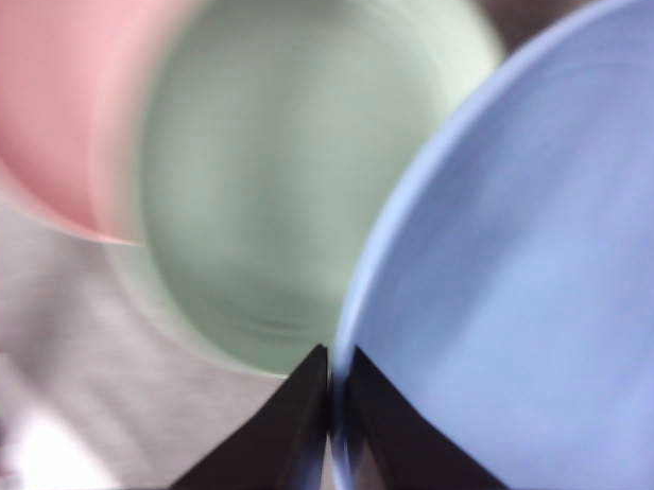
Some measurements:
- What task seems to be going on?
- The gripper seems to be picking up or placing a dish by its rim.
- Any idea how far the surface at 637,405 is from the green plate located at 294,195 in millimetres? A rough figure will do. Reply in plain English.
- 160 mm
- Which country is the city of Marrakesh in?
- Marrakesh is in Morocco.
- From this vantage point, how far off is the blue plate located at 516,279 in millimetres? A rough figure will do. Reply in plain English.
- Depth: 151 mm.
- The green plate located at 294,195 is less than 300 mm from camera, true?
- Yes.
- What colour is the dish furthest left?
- It is pink.
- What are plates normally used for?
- Serving food
